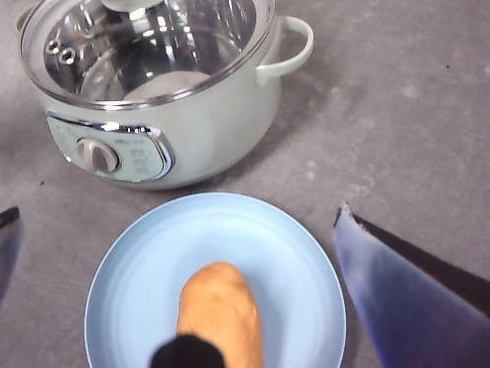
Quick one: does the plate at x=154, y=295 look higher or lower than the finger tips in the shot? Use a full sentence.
The plate at x=154, y=295 is lower in the shot.
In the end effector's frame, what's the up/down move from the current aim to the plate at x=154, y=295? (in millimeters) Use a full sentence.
In the wrist camera image, the vertical offset of the plate at x=154, y=295 from the gripper's pointing line is 193 millimeters down.
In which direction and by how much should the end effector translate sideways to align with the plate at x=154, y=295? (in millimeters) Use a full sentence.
In the left-right direction, the plate at x=154, y=295 is displaced from the claw by 22 millimeters left.
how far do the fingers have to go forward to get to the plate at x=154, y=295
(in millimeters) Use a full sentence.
To be level with the plate at x=154, y=295, the gripper must still advance 190 millimeters.
